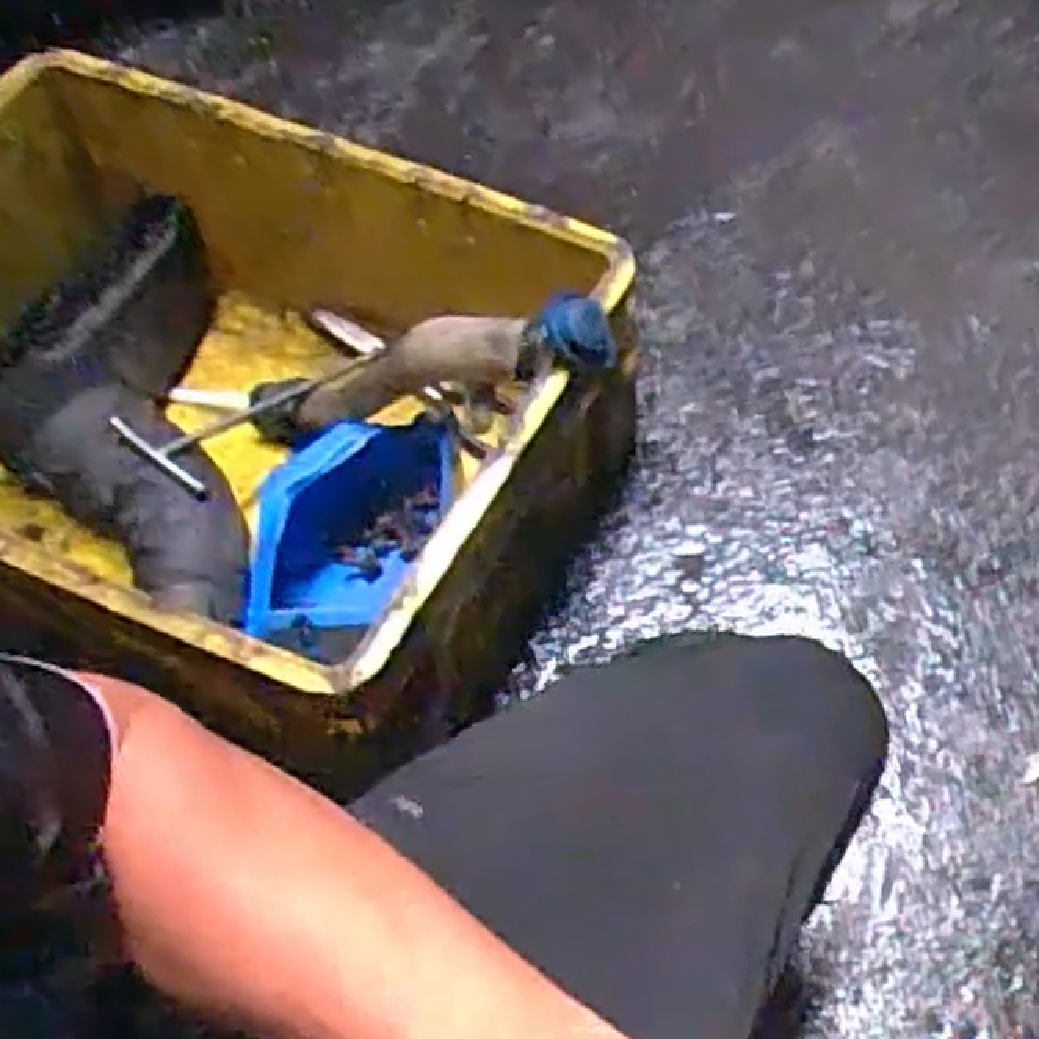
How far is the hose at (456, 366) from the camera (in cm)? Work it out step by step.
Edge pixels: (252, 409), (609, 322)
Physical size ≈ 29.4 cm
Apparent size = √((609 - 252)² + (409 - 322)²) = 367 px
Focal length ≈ 1220 px
Depth = focal length × physical size / apparent size = 1220 × 29.4 / 367 = 97.7 cm
